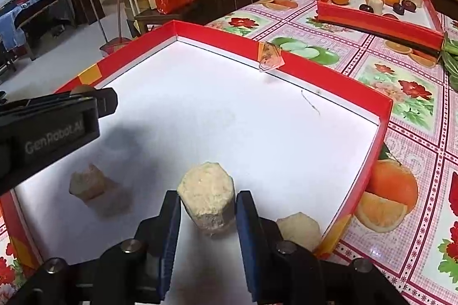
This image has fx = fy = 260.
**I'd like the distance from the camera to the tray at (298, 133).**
Roughly 18.6 centimeters.

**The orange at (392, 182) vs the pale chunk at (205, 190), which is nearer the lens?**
The pale chunk.

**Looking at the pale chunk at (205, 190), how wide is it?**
Roughly 2.4 centimeters.

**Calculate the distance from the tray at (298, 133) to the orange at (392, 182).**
Roughly 8.3 centimeters.

